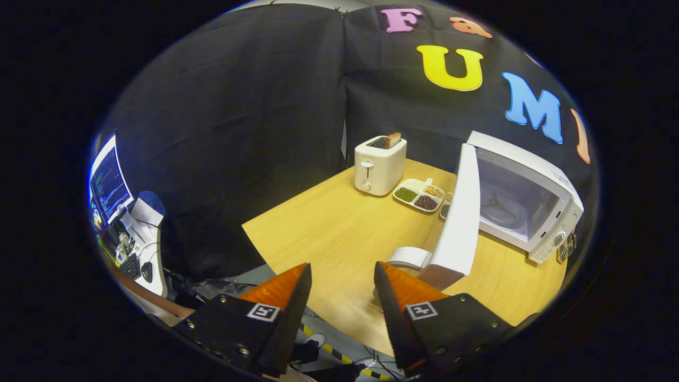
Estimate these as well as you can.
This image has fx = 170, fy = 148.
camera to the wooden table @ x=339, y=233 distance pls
42.9 cm
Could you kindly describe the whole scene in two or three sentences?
A light wood-coloured table holds a white toaster, a white microwave with its door open, and a white dish with small foods in separate sections. Black fabric hangs behind it with large colourful letters attached, and a computer screen and a cluttered desk can be seen on the left. Two dark gripper fingers with orange tips reach in from the bottom.
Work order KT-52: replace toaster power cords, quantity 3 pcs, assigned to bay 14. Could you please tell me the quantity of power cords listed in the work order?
3 pcs
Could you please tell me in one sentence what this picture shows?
It is a wide, fisheye view of a small kitchen-like setup on a table in front of black curtains, with a gripper's two orange-tipped fingers in the foreground.
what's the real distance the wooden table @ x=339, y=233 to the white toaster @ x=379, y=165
24.2 cm
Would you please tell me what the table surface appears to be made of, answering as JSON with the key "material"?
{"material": "wood or wood-effect board"}
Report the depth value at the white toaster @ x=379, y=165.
48.2 cm
